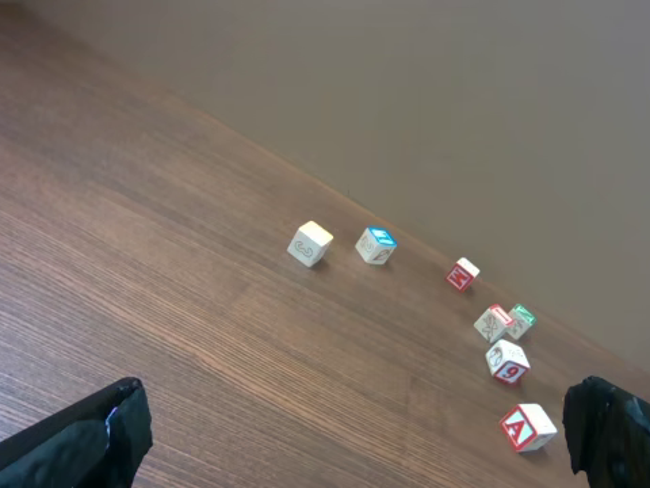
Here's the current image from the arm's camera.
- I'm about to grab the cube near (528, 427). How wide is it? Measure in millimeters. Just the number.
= 40
